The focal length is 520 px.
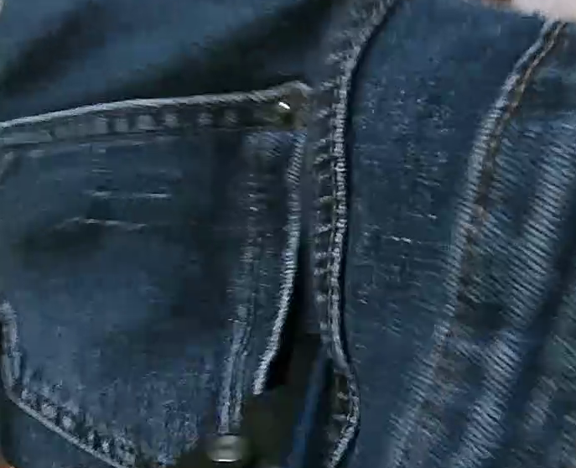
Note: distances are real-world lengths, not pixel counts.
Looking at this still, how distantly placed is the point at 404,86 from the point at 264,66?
0.038 meters

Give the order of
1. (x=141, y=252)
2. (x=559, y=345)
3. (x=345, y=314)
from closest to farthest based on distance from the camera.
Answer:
(x=559, y=345) → (x=345, y=314) → (x=141, y=252)

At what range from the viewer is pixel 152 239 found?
0.129 m

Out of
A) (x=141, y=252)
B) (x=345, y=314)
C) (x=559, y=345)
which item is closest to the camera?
(x=559, y=345)

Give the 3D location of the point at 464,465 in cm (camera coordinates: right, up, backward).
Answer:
(2.6, -3.7, -7.2)

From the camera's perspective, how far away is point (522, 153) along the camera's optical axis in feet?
0.240

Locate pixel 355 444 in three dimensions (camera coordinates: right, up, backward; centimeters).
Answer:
(1.1, -3.8, -8.7)

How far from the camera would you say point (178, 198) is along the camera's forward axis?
0.125 m

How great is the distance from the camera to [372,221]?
3.59 inches

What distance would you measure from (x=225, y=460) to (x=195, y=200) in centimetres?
6.3

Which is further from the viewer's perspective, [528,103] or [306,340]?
[306,340]

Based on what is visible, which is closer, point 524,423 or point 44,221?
point 524,423

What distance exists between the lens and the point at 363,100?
93mm

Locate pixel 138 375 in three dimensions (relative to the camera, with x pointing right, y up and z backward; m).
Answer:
(-0.040, -0.037, -0.129)

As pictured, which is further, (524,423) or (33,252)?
(33,252)

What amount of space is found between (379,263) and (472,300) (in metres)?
0.019

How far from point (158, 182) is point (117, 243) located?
0.021 m

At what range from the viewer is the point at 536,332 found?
0.069 metres

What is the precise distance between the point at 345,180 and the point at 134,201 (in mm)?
62

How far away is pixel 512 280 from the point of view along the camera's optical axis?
2.84 inches

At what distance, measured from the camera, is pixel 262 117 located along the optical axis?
0.114 metres

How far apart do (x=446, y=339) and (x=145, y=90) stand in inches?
3.76

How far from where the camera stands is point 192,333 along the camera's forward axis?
0.123 m
